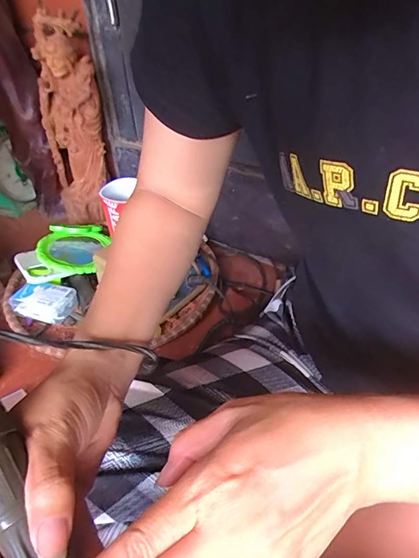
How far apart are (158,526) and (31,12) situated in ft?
2.52

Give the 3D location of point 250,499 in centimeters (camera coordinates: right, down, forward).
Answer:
(1.8, 9.7, 17.8)

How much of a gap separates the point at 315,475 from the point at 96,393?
132 millimetres

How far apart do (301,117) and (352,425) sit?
15.7 cm

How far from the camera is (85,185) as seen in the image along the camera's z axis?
75.6 centimetres

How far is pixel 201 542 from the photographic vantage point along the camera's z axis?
17.4cm

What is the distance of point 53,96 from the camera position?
2.224 ft

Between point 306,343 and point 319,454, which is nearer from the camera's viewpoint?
point 319,454

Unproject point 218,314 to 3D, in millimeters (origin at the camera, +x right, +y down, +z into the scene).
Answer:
(14, 56, 641)

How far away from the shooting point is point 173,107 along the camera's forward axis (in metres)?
0.29

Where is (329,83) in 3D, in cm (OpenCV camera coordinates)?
(5.6, -9.2, 19.0)

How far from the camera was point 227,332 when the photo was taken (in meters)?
0.59

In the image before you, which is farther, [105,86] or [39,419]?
[105,86]

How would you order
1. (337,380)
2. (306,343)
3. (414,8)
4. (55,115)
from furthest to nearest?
(55,115)
(306,343)
(337,380)
(414,8)

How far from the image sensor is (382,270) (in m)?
0.22

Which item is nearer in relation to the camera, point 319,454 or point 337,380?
point 319,454

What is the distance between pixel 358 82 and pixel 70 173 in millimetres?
701

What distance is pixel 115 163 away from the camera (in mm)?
794

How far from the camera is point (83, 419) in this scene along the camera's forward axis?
22.3 centimetres

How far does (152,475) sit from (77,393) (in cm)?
11.7

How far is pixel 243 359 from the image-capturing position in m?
0.40

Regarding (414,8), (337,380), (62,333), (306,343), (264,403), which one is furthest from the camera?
(62,333)

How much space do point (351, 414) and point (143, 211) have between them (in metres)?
0.24
